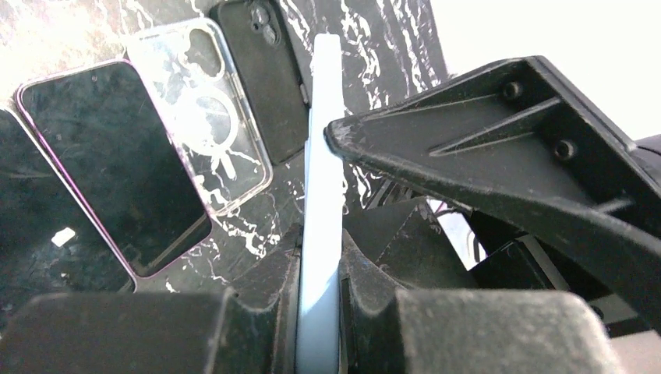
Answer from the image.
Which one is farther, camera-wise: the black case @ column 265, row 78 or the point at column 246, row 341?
the black case @ column 265, row 78
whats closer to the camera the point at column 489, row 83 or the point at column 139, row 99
the point at column 489, row 83
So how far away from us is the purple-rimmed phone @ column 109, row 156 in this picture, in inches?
8.8 in
